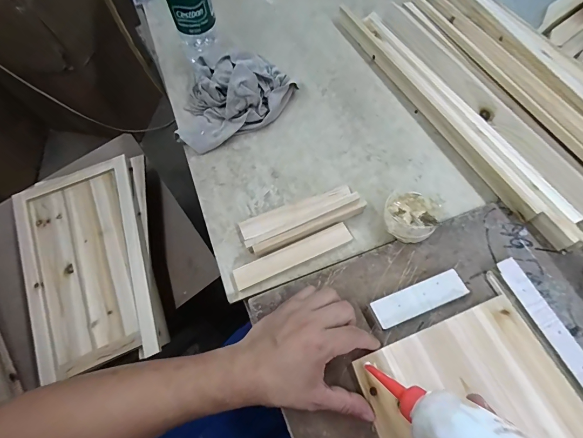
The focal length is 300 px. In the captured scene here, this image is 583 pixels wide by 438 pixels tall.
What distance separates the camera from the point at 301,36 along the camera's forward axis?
537 mm

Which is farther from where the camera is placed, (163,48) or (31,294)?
(31,294)

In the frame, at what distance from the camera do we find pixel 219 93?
445mm

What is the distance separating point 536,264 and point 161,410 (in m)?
0.449

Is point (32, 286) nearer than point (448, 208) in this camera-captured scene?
No

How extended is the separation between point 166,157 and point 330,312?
1.398 meters

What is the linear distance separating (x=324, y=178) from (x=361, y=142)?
0.083m

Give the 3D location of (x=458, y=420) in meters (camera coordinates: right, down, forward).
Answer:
(0.118, 0.143, 0.215)

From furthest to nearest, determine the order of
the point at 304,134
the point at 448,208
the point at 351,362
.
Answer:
the point at 304,134 > the point at 448,208 > the point at 351,362

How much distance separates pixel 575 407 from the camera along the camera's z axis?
308 mm

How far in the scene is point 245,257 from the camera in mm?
395

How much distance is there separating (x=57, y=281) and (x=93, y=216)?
5.81 inches

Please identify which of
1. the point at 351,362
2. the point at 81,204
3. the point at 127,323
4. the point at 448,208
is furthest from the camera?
the point at 81,204

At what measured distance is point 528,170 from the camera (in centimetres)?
40.3

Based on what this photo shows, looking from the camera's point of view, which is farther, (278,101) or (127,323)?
(127,323)

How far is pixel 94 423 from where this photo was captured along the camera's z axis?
26.9 cm

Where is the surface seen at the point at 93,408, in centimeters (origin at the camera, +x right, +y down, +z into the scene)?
(-17.9, 17.1, 27.5)

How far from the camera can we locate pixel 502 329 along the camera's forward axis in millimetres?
339

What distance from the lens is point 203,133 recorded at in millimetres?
446

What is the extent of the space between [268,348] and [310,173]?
244 mm

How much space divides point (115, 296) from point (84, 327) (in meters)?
0.075

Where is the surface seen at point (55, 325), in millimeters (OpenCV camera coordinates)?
(-454, 205, 584)

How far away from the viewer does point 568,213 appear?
37.9 centimetres
